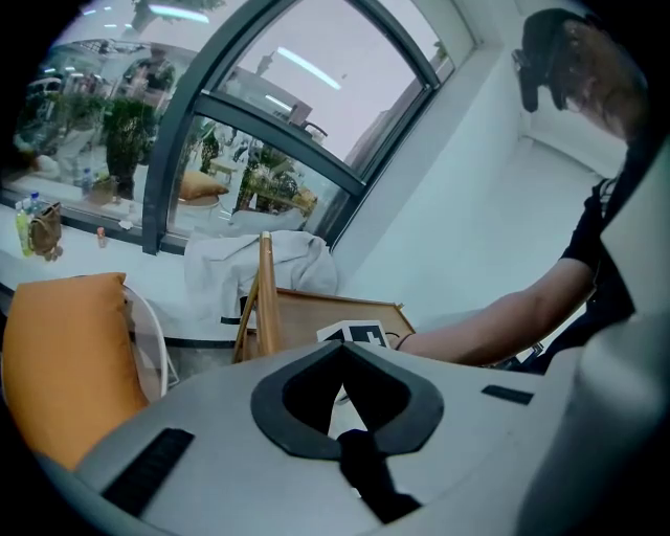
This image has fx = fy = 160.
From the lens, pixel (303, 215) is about 40.0 inches away.
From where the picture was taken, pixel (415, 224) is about 27.0 inches away.
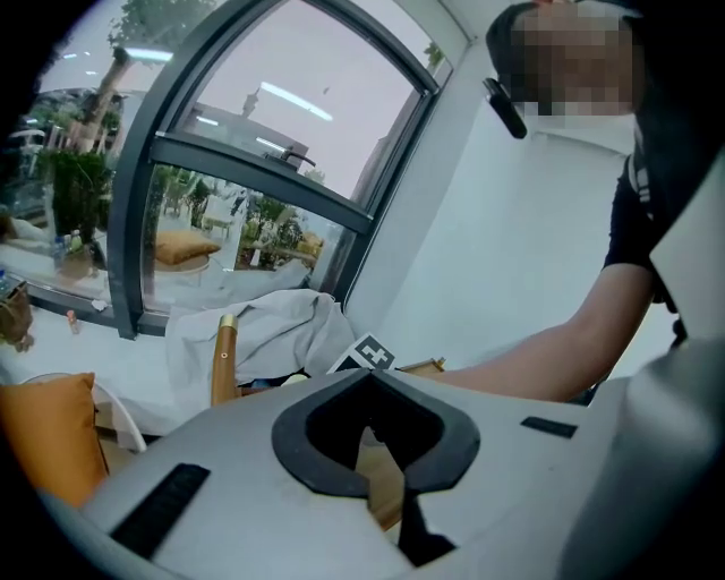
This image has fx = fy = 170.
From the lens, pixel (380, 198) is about 27.5 inches away.
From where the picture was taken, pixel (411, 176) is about 25.0 inches away.
